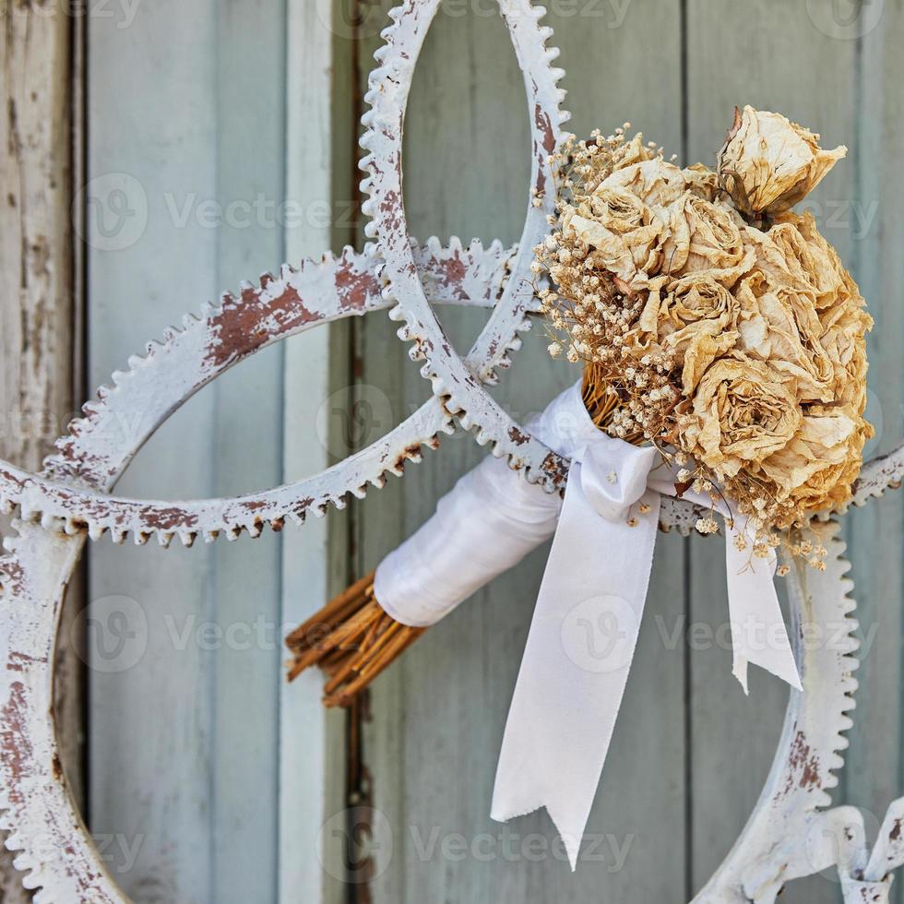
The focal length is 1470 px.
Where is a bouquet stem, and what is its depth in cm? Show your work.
Location: (368, 624)
Opposite edges: (290, 681), (609, 387)
Size in pixels = √((609 − 290)² + (681 − 387)²) = 434 px
Physical size ≈ 25.3 cm
Distance = focal length × physical size / size in pixels = 1470 × 25.3 / 434 = 85.7 cm
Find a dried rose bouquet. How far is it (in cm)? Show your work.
Location: (717, 319)
Opposite edges: (623, 127), (818, 563)
Size in pixels = √((818 − 623)² + (563 − 127)²) = 478 px
Physical size ≈ 22.5 cm
Distance = focal length × physical size / size in pixels = 1470 × 22.5 / 478 = 69.2 cm
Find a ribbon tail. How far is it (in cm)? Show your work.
Location: (576, 664)
Opposite edges: (570, 865), (581, 467)
Size in pixels = √((581 − 570)² + (865 − 467)²) = 398 px
Physical size ≈ 20.0 cm
Distance = focal length × physical size / size in pixels = 1470 × 20.0 / 398 = 73.9 cm
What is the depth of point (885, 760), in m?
0.991
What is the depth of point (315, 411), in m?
0.864
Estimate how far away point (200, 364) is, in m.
0.755
